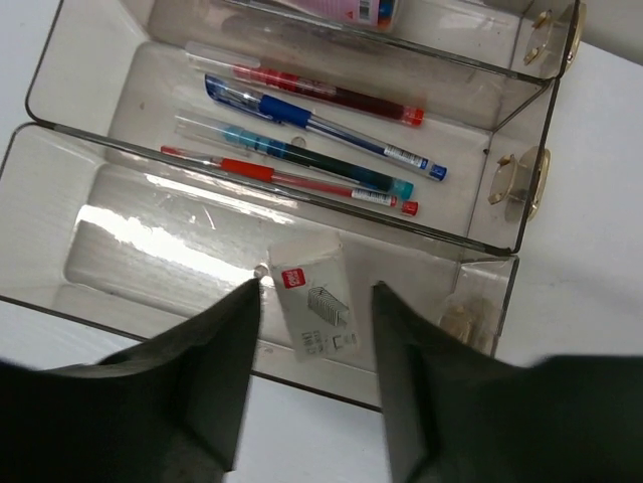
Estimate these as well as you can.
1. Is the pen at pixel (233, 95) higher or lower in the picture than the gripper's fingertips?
higher
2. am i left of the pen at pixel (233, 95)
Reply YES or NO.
NO
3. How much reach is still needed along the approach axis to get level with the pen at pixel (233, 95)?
5 in
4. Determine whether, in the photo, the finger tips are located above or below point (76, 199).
below
